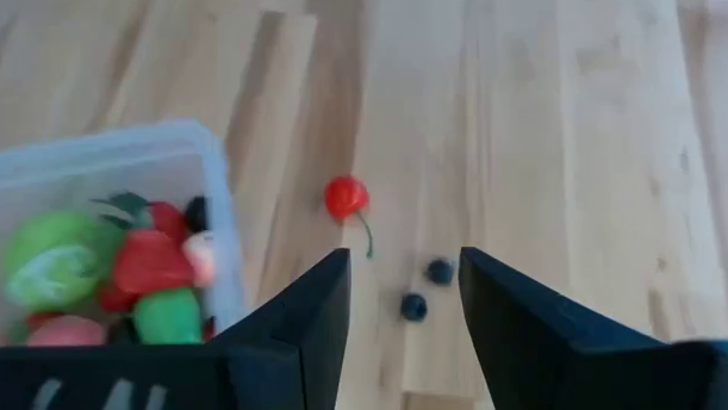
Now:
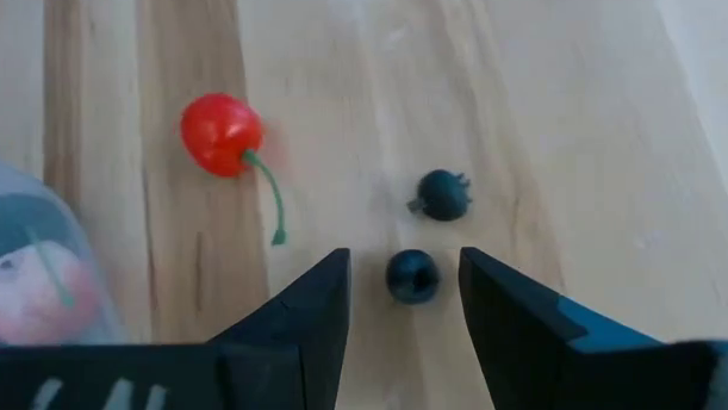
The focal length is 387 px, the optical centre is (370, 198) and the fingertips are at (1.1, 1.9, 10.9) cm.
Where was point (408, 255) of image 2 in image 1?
[415, 297]
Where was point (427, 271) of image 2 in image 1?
[424, 307]
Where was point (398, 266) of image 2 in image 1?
[409, 300]
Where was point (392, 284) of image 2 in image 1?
[404, 308]
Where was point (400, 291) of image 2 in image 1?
[409, 313]
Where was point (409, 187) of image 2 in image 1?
[425, 262]
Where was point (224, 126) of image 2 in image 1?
[352, 195]
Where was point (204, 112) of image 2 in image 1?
[343, 184]
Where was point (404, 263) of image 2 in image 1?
[413, 299]
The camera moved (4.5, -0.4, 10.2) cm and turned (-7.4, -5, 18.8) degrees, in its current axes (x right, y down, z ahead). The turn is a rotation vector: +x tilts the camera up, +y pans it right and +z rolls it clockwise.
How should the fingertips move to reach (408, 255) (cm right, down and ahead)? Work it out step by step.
Same point in image 1: (415, 297)
Lens distortion: small
Without the rotation = (415, 297) rotated by (7.4, 5, -18.8) degrees = (469, 222)
Parallax in x = 469 - 408 = 61 px
Pixels from centre = 469 - 370 = 99 px
Depth = (focal length * move right - pixels from centre * move ahead) / parallax = (387 * 4.5 - 99 * 10.2) / 61 = (1741.5 - 1009.8) / 61 = 731.7 / 61 = 12.0 cm
Right of the camera = (x - centre x) * depth / focal length = (408 - 370) * 12.0 / 387 = 1.2 cm
Down from the camera = (y - centre y) * depth / focal length = (255 - 198) * 12.0 / 387 = 1.8 cm
Offset = (right, down, depth) - fingertips = (1.2, 1.8, 12.0) - (1.1, 1.9, 10.9) = (0.1, -0.1, 1.1) cm
Between the fingers? maybe
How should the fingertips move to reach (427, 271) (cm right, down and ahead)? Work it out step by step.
Same point in image 1: (424, 307)
Lens distortion: small
Without the rotation = (424, 307) rotated by (7.4, 5, -18.8) degrees = (481, 229)
Parallax in x = 481 - 427 = 54 px
Pixels from centre = 481 - 370 = 111 px
Depth = (focal length * move right - pixels from centre * move ahead) / parallax = (387 * 4.5 - 111 * 10.2) / 54 = (1741.5 - 1132.2) / 54 = 609.3 / 54 = 11.3 cm
Right of the camera = (x - centre x) * depth / focal length = (427 - 370) * 11.3 / 387 = 1.7 cm
Down from the camera = (y - centre y) * depth / focal length = (271 - 198) * 11.3 / 387 = 2.1 cm
Offset = (right, down, depth) - fingertips = (1.7, 2.1, 11.3) - (1.1, 1.9, 10.9) = (0.6, 0.2, 0.4) cm
Between the fingers? yes
